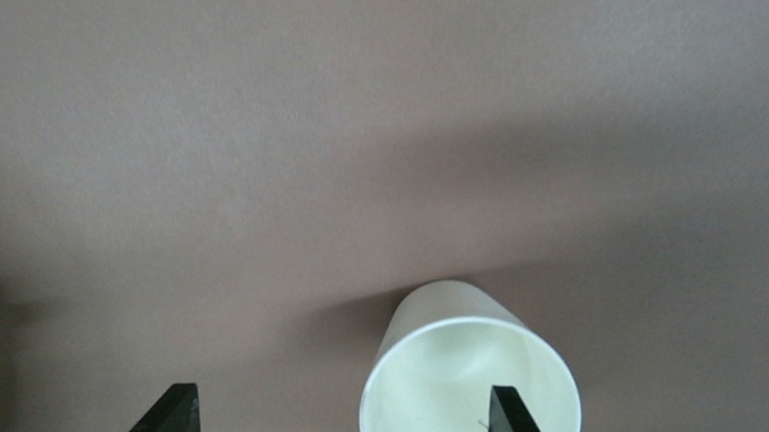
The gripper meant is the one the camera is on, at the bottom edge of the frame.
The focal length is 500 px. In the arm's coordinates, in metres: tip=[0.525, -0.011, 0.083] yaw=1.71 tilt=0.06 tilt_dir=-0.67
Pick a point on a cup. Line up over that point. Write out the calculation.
Cup: pixel (454, 344)
Where the gripper would land: (362, 324)
Error right in the picture: about 0.047 m
Error up in the picture: about -0.010 m
Picture right, in the arm's axes = (cos(yaw), sin(yaw)) = (cos(1.71), sin(1.71)) = (-0.139, 0.990)
Picture up, in the arm's axes = (-sin(yaw), cos(yaw)) = (-0.990, -0.139)
Move = error right * picture right + error up * picture up = 0.047 * (-0.139, 0.990) + (-0.010) * (-0.990, -0.139) = (0.003, 0.048) m
New position = tip + move = (0.525, -0.011) + (0.003, 0.048) = (0.528, 0.037) m
Length of the move = sqrt(0.003^2 + 0.048^2) = 0.048 m
Lined up to begin with (within 0.02 m)? 0.048 >= 0.02, so no
